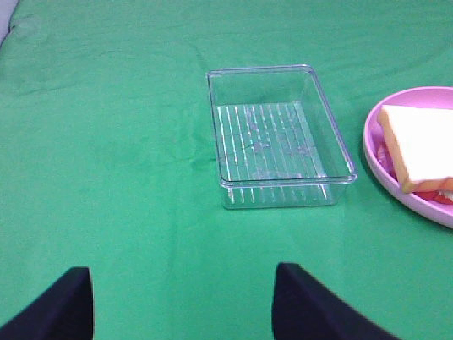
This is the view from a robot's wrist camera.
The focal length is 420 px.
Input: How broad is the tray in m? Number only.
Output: 0.137
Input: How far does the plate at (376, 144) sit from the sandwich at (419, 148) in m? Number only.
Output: 0.058
